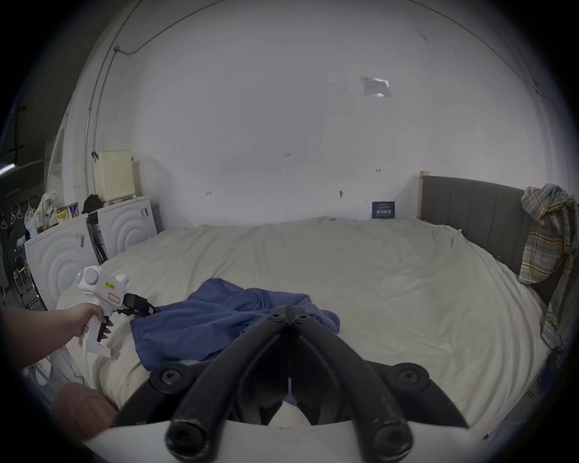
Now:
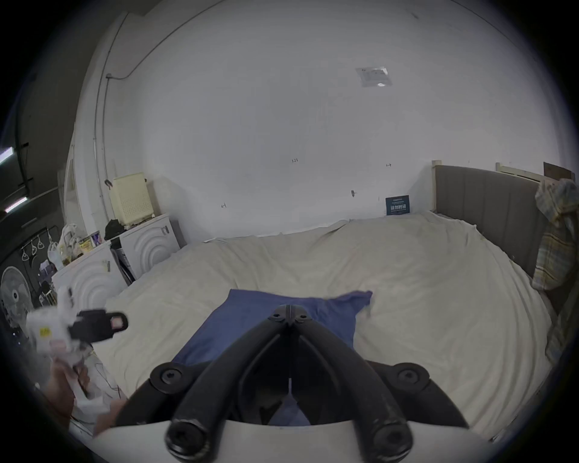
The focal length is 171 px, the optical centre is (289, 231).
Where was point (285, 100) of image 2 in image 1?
[286, 95]
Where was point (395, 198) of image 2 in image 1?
[381, 203]
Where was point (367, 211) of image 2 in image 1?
[353, 213]
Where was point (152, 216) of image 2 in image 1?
[133, 196]
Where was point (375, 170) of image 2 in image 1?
[365, 173]
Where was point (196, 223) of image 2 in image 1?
[177, 210]
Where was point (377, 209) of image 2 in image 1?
[363, 211]
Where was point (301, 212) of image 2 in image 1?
[287, 207]
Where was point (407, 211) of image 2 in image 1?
[392, 216]
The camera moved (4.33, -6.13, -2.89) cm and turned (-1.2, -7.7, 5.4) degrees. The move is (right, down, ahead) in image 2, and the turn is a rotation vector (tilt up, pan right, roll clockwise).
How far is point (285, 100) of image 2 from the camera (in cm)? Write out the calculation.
Match in image 1: (286, 95)
Lens distortion: too large to triangulate
Depth ≈ 93.8 cm
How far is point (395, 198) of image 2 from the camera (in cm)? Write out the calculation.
Match in image 1: (381, 203)
Lens distortion: too large to triangulate
Depth ≈ 100.9 cm
